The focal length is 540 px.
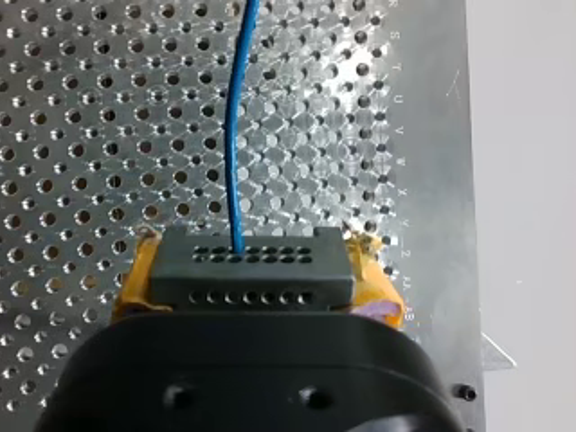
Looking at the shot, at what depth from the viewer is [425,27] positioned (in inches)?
14.56

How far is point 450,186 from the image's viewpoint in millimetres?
378

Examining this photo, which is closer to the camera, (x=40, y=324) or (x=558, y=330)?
(x=40, y=324)

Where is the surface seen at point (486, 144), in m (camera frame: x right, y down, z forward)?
(0.140, -0.050, 0.395)

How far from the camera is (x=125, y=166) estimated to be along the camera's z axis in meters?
0.331

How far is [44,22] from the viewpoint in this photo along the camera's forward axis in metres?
0.328

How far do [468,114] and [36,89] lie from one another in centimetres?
28.1

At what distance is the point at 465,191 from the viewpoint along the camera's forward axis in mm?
381

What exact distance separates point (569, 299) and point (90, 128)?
0.360 meters

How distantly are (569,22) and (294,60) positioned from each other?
0.660ft

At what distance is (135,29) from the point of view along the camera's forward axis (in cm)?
33.2

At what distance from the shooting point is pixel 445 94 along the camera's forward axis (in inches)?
14.73

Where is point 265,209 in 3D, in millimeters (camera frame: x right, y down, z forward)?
(-15, -4, 356)

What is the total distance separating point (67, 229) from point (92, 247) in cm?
2.0

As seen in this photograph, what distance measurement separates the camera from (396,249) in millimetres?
373

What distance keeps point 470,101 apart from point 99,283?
0.274 m

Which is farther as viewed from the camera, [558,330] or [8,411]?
[558,330]

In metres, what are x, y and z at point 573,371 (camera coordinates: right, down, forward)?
(0.216, 0.118, 0.424)

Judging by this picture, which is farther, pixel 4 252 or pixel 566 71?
pixel 566 71

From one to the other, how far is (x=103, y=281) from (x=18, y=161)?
8.9cm

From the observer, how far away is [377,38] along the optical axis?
361 millimetres
